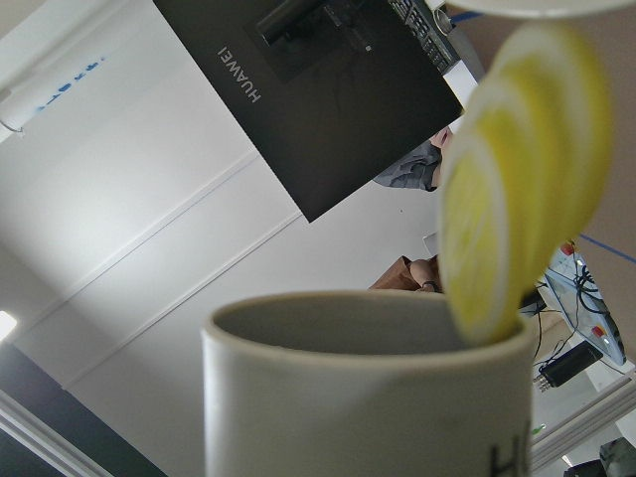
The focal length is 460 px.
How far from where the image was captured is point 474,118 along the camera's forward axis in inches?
6.63

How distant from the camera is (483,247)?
0.143 metres

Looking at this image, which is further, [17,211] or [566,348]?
[17,211]

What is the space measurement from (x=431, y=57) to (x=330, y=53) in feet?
1.280

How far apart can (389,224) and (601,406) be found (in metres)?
2.022

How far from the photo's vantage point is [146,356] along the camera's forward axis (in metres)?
3.031

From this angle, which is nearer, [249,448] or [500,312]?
[249,448]

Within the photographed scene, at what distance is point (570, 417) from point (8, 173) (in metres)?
3.015

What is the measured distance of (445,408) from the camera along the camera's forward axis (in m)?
0.089

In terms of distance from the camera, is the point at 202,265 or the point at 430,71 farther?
the point at 202,265

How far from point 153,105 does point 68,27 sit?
616 millimetres

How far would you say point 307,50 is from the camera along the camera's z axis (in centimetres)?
76.5

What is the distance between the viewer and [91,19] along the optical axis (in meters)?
2.135

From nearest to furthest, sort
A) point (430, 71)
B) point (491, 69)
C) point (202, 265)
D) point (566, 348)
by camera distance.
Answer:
1. point (491, 69)
2. point (430, 71)
3. point (566, 348)
4. point (202, 265)

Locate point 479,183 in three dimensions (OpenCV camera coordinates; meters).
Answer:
(0.052, -0.017, 0.149)

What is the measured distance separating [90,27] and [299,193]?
197.7cm

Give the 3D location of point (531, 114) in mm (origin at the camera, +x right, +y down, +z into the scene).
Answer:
(71, -41, 154)

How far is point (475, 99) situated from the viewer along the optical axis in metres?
0.185

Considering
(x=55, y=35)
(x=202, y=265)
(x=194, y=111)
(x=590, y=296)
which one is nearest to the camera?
(x=590, y=296)

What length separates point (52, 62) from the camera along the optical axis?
2.180 m

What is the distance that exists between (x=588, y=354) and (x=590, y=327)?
25.6cm

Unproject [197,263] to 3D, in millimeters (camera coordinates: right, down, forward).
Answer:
(-765, 168, 2883)

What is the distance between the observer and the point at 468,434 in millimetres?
92
